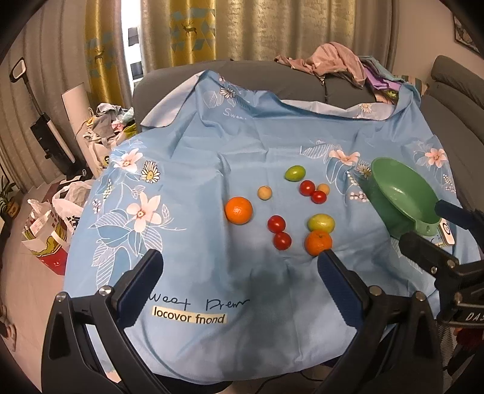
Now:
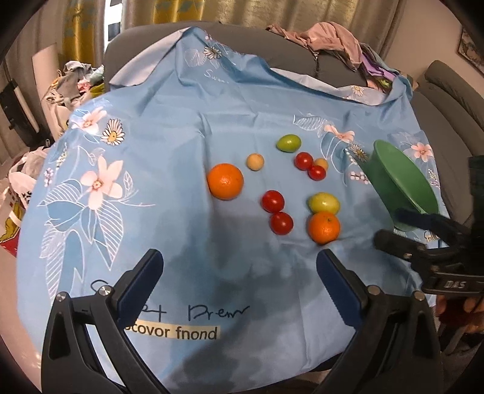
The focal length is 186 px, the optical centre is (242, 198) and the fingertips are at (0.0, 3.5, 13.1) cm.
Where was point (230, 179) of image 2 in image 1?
[240, 209]
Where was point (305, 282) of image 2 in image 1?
[296, 286]
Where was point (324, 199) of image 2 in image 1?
[319, 219]
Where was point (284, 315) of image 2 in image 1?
[278, 309]
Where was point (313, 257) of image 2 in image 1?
[308, 266]
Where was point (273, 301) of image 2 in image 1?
[269, 298]
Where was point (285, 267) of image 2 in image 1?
[280, 273]
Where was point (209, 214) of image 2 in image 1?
[225, 235]
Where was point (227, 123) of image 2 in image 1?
[242, 160]
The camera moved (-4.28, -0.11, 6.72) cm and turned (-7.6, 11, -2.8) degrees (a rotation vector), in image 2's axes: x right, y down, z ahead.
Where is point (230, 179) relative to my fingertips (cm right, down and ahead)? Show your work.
Same point in image 1: (240, 209)
Lens distortion: small
Without the rotation = (240, 209) rotated by (7.6, -11, 2.8) degrees = (204, 183)
Disparity in x = 204 − 230 = -26 px
Pixels from centre = 204 − 242 = -38 px
Depth = (focal length × move right − pixels from centre × move ahead) / disparity = (186 × (-4.28) − (-38) × 6.72) / (-26) = (-796.08 − (-255.36)) / (-26) = -540.72 / (-26) = 20.8 cm
Right of the camera = (x − centre x) × depth / focal length = (230 − 242) × 20.8 / 186 = -1.3 cm
Down from the camera = (y − centre y) × depth / focal length = (179 − 198) × 20.8 / 186 = -2.1 cm
Offset = (right, down, depth) − fingertips = (-1.3, -2.1, 20.8) − (0.0, 3.5, 13.1) = (-1.3, -5.6, 7.7) cm
If I closed now, would that point be between the fingertips? no
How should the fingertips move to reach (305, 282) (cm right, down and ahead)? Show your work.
Same point in image 1: (296, 286)
Lens distortion: significant, but it mostly cancels in the depth
Without the rotation = (296, 286) rotated by (7.6, -11, 2.8) degrees = (254, 257)
Disparity in x = 254 − 305 = -51 px
Pixels from centre = 254 − 242 = 12 px
Depth = (focal length × move right − pixels from centre × move ahead) / disparity = (186 × (-4.28) − 12 × 6.72) / (-51) = (-796.08 − 80.64) / (-51) = -876.72 / (-51) = 17.2 cm
Right of the camera ≈ 6.6 cm
Down from the camera ≈ 8.8 cm
Offset = (right, down, depth) − fingertips = (6.6, 8.8, 17.2) − (0.0, 3.5, 13.1) = (6.6, 5.3, 4.1) cm
If I closed now, would that point be between the fingertips? no
